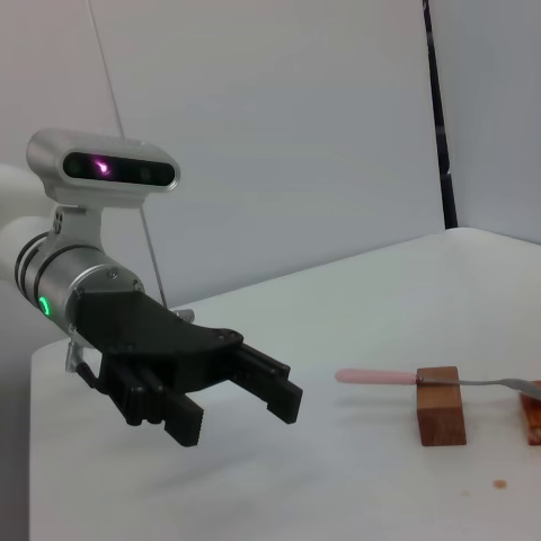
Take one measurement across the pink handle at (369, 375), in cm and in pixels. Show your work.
True size ~ 5.9 cm
Edge pixels: (335, 375), (416, 377)
Size in the image = sqrt((416 - 335)**2 + (377 - 375)**2) = 81 px
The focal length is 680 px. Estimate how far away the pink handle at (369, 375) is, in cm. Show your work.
Distance = focal length * true size / size in the image = 680 * 5.9 / 81 = 49.5 cm
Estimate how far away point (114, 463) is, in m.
0.516
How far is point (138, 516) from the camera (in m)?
0.448
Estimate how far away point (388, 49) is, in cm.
85.0
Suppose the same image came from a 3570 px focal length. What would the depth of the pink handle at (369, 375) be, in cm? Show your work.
Distance = focal length * true size / size in the image = 3570 * 5.9 / 81 = 260.0 cm
